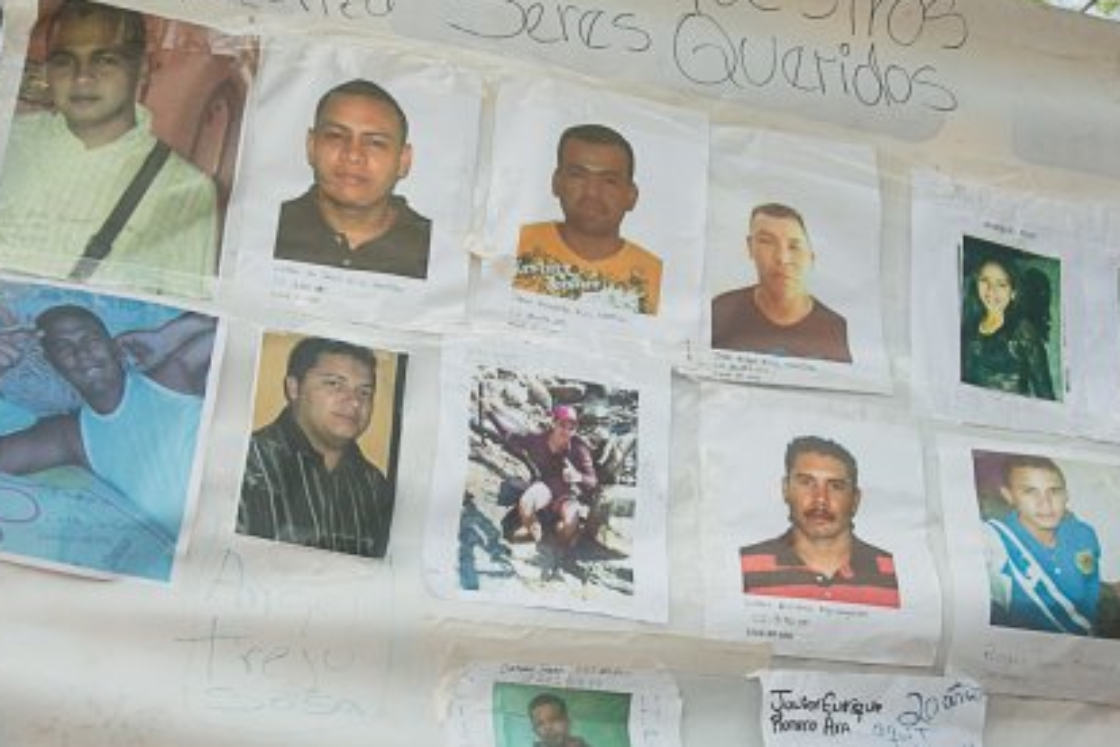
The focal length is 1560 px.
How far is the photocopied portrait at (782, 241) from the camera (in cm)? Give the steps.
Endpoints: (794, 133), (794, 383)
True size ≈ 29.6 cm
Size in the image = 383 - 133 = 250 px
Depth = focal length · true size / size in the image = 1560 · 29.6 / 250 = 184.7 cm
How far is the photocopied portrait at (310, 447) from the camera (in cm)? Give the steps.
Endpoints: (342, 339), (310, 548)
True size ≈ 22.2 cm
Size in the image = √((342 - 310)² + (548 - 339)²) = 211 px
Depth = focal length · true size / size in the image = 1560 · 22.2 / 211 = 164.1 cm
